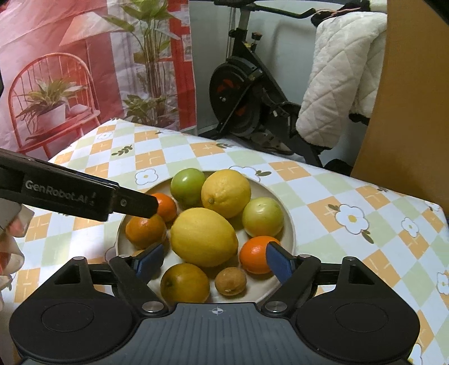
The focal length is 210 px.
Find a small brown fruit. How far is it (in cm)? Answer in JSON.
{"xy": [231, 282], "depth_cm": 17.4}
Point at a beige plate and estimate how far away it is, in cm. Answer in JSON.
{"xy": [287, 224], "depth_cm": 22.3}
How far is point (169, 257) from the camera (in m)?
0.220
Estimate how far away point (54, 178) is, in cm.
7.2
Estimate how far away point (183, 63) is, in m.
0.877
